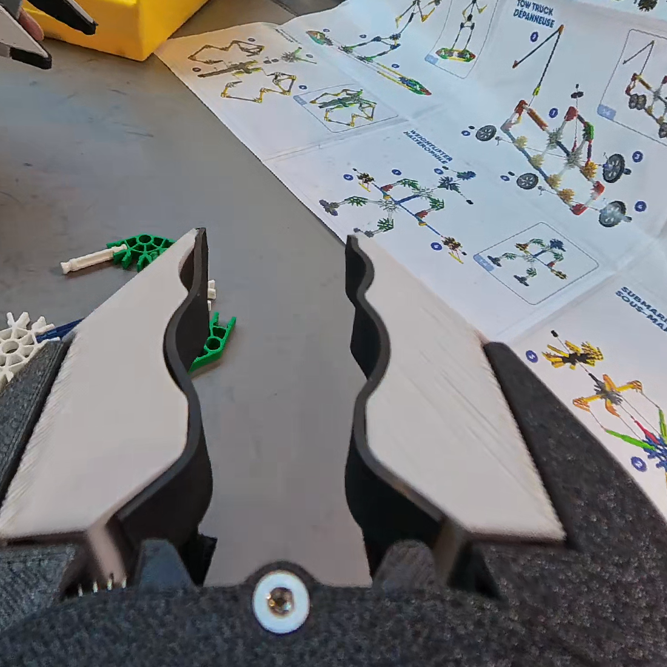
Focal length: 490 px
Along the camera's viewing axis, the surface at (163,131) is 31.3 cm out.
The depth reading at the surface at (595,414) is 25.2 cm.
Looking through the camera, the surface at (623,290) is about 31.3 cm away.
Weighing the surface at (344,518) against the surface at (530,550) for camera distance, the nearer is the surface at (530,550).
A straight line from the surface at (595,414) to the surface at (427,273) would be 10.7 cm long.
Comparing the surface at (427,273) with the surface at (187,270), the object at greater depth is the surface at (427,273).
